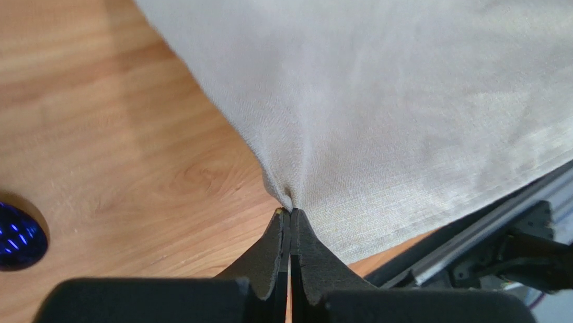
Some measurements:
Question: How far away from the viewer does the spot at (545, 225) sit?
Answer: Approx. 463 mm

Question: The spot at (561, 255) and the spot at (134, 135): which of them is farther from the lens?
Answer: The spot at (561, 255)

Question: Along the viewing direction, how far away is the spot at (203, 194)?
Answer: Approx. 279 mm

